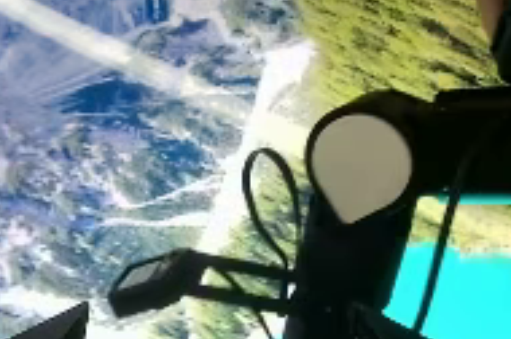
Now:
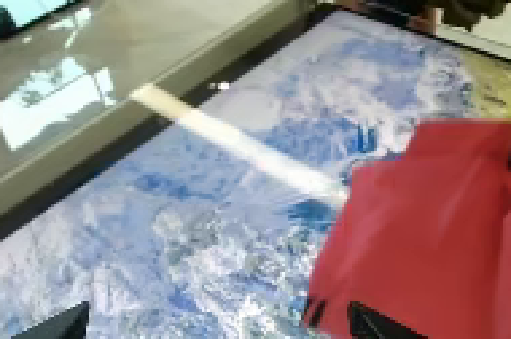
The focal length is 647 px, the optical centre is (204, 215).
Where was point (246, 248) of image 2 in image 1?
[8, 156]
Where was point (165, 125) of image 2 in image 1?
out of view
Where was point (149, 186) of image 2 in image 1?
out of view
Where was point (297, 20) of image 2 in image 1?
out of view
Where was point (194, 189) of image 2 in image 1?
out of view
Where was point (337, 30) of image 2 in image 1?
out of view
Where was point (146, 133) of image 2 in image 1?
out of view
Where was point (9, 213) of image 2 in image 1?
out of view
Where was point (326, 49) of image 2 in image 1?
out of view
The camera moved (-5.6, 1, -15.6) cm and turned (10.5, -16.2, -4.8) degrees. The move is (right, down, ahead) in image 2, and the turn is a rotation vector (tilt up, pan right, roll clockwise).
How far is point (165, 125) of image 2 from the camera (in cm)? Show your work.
Match in image 1: out of view, so can't triangulate
Depth ≈ 96.7 cm
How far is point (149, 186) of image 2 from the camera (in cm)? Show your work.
Match in image 1: out of view, so can't triangulate
Depth ≈ 87.8 cm
